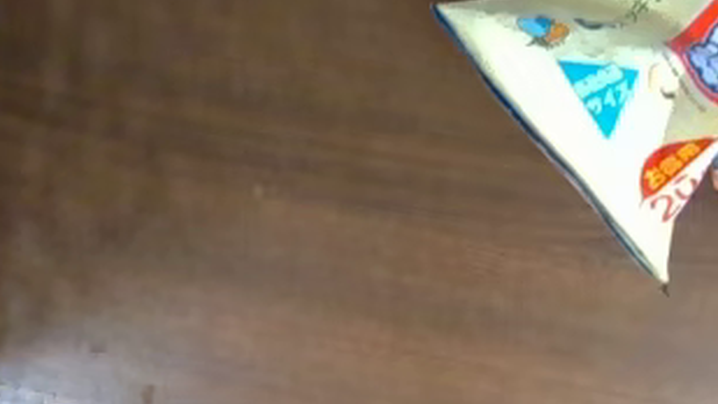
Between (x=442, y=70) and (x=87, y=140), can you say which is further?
(x=87, y=140)

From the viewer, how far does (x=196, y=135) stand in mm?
348

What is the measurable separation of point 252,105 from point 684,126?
18.5 cm

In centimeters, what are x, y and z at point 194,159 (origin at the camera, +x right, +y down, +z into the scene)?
(-7.2, -1.9, 34.9)

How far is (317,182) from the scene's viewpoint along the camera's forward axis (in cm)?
34.1

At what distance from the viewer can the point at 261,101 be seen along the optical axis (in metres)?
0.342

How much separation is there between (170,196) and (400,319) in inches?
4.59

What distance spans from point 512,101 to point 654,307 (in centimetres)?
12.3

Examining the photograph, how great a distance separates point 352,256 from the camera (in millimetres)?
341

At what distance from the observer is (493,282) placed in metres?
0.332

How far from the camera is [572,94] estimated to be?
0.850 feet

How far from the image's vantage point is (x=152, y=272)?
35.7 centimetres

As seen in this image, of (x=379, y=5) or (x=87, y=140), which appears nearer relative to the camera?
(x=379, y=5)

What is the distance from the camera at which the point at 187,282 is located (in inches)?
13.97

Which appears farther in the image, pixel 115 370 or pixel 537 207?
pixel 115 370

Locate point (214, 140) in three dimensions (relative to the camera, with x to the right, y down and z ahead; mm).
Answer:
(-62, -28, 347)

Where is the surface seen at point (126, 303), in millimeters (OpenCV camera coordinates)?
(-103, 45, 360)

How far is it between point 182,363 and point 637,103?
9.09 inches

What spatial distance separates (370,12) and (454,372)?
164mm

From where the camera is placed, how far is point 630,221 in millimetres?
261

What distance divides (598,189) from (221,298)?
0.178m
